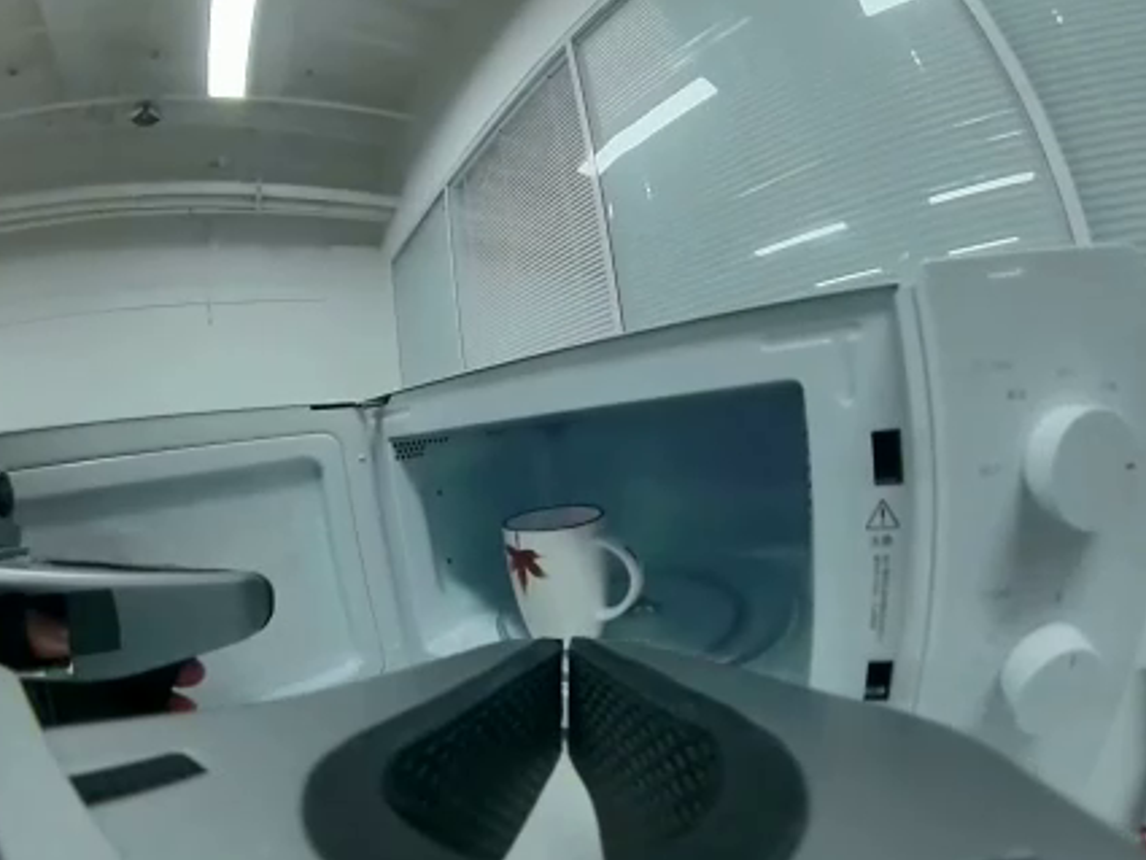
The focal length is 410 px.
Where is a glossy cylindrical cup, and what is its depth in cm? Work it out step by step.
Position in the image: (556, 567)
Endpoints: (514, 587), (628, 556)
Size in the image = sqrt((628 - 514)^2 + (587 - 556)^2) = 118 px
Physical size ≈ 8.3 cm
Distance = focal length * physical size / size in the image = 410 * 8.3 / 118 = 28.8 cm
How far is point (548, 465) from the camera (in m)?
0.501
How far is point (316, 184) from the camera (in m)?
2.403
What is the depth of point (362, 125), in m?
2.308
